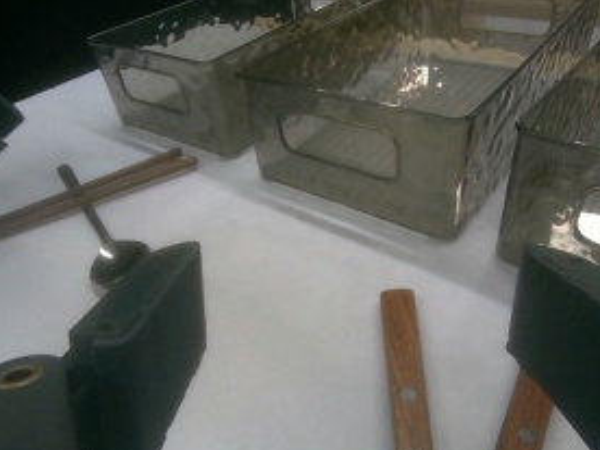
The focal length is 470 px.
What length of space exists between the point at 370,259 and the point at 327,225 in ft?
0.14

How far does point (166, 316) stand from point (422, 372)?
0.14 metres

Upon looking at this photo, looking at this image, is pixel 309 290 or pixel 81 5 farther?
pixel 81 5

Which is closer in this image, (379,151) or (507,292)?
(507,292)

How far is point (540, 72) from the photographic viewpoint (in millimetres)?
284

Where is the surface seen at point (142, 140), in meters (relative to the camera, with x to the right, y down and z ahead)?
(-0.136, -0.073, 0.415)

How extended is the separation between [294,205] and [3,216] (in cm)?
21.2

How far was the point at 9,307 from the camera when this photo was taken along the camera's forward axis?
273 millimetres

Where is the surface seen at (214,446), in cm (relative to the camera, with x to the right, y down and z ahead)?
(-3.5, 9.0, 19.0)

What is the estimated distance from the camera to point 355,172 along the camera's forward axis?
0.913 feet

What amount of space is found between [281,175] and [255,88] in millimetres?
62

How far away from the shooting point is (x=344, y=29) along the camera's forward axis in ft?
1.23

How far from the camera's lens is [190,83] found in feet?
1.12

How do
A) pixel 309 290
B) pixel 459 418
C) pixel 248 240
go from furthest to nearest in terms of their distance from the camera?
pixel 248 240, pixel 309 290, pixel 459 418

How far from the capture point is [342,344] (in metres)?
0.22

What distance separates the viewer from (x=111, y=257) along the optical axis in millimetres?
270

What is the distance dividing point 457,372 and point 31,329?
0.22 m

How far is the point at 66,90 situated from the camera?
534 millimetres

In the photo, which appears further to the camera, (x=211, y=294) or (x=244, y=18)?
(x=244, y=18)

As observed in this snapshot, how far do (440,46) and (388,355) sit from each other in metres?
0.37

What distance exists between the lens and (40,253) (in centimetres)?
30.9

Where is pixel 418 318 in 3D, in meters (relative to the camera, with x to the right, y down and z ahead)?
(0.058, 0.045, 0.226)

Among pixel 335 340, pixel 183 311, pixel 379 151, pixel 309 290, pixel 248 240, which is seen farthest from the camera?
pixel 379 151
